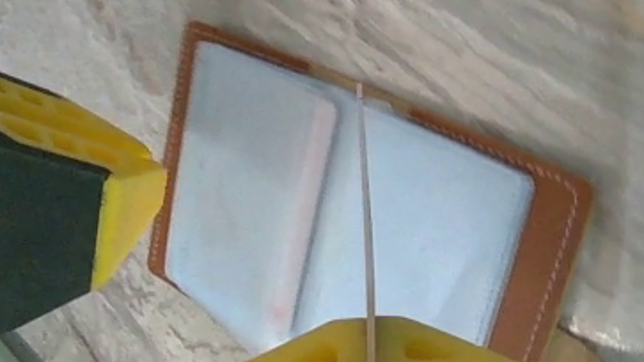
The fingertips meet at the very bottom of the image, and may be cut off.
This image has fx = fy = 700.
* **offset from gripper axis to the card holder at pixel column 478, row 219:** 29 mm to the right, 36 mm down
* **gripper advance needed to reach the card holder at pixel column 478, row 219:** 80 mm
